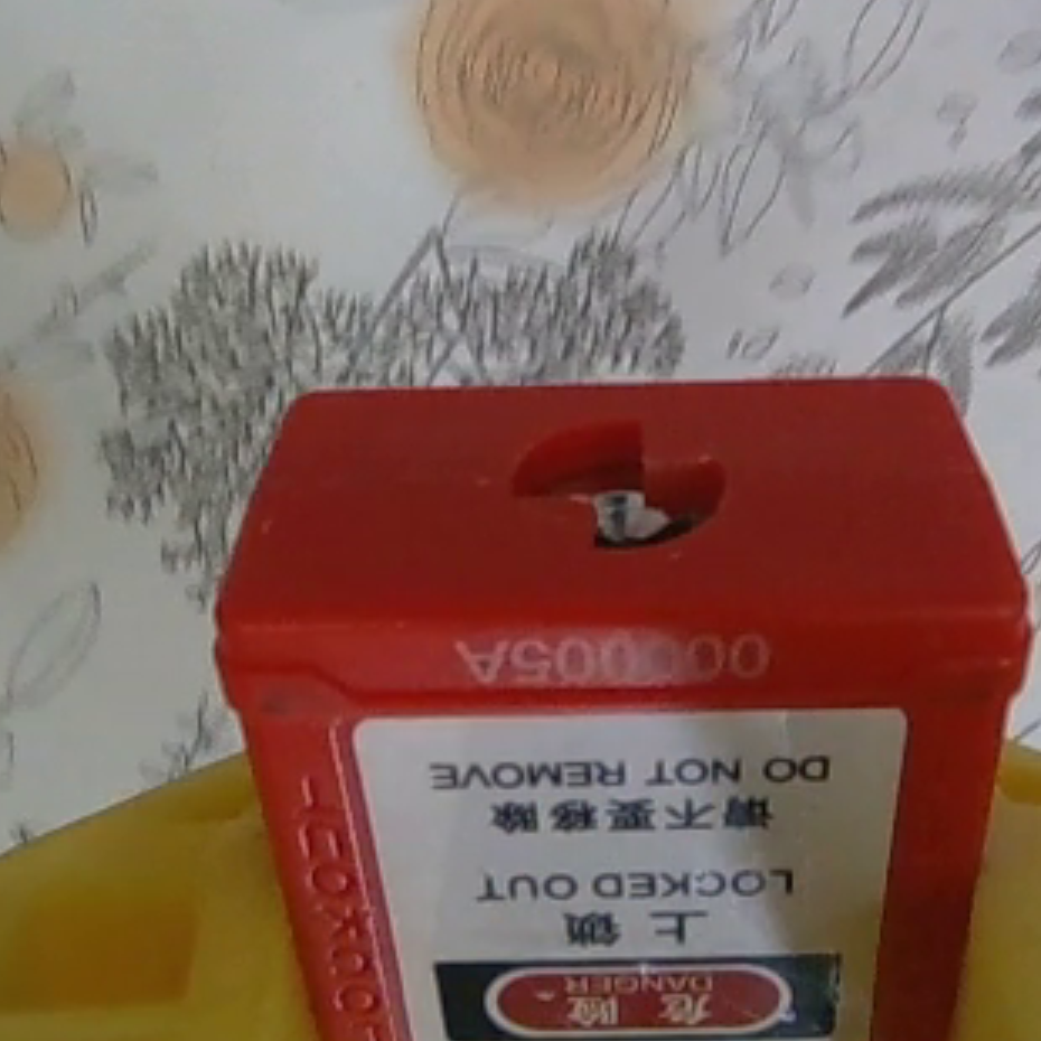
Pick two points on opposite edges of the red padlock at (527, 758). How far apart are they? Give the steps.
Real size: about 3.6 cm
Endpoints: (254, 761), (999, 755)
Size in pixels = sqrt((999 - 254)^2 + (761 - 755)^2) = 745 px
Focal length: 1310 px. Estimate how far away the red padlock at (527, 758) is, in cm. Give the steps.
Distance from the camera = focal length * real size / size in pixels = 1310 * 3.6 / 745 = 6.3 cm
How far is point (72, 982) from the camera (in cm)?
7.0
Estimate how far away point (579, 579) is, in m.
0.061
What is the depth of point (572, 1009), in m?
0.073
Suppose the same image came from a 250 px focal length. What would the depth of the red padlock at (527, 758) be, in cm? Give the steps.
Distance from the camera = focal length * real size / size in pixels = 250 * 3.6 / 745 = 1.2 cm
